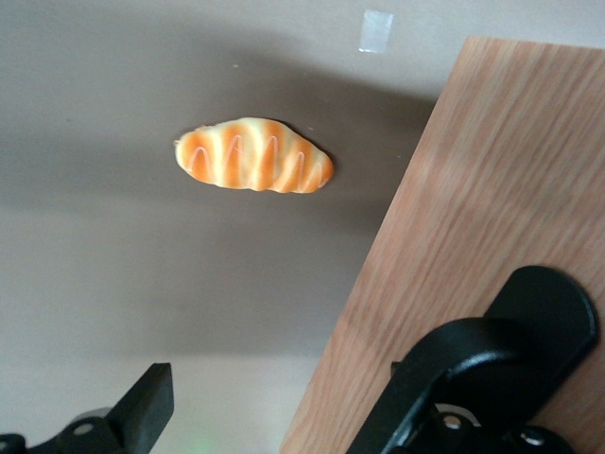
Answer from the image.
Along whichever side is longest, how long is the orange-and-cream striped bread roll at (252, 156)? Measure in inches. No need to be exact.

5 in.

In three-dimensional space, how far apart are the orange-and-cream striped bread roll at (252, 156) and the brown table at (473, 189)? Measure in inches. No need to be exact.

8 in.

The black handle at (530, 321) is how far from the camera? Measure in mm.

106 mm.

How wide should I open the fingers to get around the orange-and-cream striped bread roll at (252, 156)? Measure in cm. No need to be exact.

6 cm.

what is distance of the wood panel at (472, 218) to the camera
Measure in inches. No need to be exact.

5 in.

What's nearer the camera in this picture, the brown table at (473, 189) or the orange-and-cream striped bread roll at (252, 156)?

The brown table.

